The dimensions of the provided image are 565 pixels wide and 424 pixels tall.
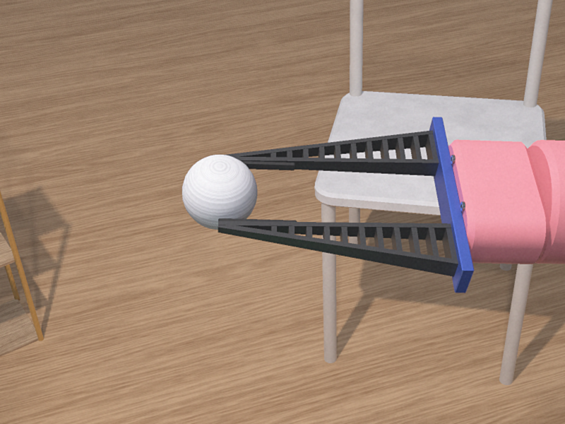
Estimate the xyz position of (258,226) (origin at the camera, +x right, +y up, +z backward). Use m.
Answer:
(-0.012, -0.007, -0.427)

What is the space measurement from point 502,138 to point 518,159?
1309 millimetres

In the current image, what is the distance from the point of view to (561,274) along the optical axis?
2059mm

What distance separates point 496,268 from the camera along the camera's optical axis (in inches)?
82.14

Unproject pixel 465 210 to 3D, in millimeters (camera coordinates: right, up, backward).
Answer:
(93, 1, -426)

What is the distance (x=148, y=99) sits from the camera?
9.442ft

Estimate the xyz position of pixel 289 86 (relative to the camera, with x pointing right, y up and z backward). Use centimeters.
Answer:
(2.3, 43.5, -290.9)

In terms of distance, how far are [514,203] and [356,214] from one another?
165.0cm

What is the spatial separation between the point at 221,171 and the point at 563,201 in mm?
173

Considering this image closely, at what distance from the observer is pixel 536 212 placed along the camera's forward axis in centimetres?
42.3

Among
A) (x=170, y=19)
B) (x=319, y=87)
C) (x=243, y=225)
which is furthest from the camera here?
(x=170, y=19)

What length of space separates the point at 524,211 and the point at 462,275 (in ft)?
0.159

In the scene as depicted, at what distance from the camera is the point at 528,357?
1842 mm

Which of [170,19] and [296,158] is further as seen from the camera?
[170,19]

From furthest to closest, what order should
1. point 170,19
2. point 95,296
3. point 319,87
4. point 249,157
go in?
point 170,19, point 319,87, point 95,296, point 249,157

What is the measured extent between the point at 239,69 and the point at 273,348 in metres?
1.405

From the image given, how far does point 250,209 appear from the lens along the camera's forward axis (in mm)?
438

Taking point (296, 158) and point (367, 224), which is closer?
point (367, 224)

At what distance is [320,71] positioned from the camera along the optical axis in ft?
9.807

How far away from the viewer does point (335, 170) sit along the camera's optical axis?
464 mm

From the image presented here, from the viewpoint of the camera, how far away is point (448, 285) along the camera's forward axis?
2.043 m

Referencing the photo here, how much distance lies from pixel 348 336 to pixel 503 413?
383mm

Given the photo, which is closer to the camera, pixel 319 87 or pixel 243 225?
pixel 243 225
